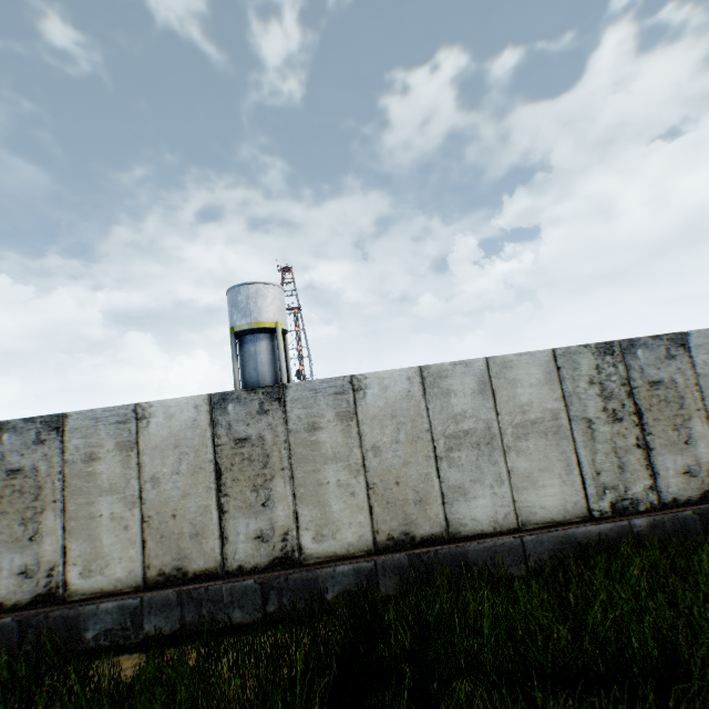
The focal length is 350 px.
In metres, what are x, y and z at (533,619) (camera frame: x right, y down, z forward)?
(2.18, 3.23, 4.31)

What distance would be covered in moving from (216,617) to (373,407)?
409 cm

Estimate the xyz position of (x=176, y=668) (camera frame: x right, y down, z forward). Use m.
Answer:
(-2.37, 4.19, 4.73)

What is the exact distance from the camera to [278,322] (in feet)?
80.7

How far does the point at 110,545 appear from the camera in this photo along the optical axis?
5.68m

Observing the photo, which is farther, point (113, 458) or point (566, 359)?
point (566, 359)

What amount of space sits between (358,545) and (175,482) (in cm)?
318

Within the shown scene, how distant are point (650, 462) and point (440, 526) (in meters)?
3.83

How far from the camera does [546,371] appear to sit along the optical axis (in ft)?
20.7

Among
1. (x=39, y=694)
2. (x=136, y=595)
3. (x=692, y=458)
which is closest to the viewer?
(x=39, y=694)

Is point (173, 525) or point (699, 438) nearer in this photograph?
point (173, 525)

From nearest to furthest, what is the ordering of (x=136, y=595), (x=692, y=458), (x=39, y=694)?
(x=39, y=694) < (x=136, y=595) < (x=692, y=458)

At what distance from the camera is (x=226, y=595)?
5.58 meters

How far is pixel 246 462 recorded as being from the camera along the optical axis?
19.5 ft

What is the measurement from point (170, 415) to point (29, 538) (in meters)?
2.83

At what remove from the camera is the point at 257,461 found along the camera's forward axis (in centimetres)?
594

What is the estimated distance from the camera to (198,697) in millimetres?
3855

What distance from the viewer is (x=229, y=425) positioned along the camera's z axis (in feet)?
19.7

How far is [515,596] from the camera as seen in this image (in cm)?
469

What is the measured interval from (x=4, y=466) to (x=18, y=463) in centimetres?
21

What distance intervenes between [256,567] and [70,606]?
9.46ft

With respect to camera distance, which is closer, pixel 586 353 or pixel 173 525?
pixel 173 525

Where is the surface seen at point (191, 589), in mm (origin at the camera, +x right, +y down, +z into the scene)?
(-2571, 3704, 5578)
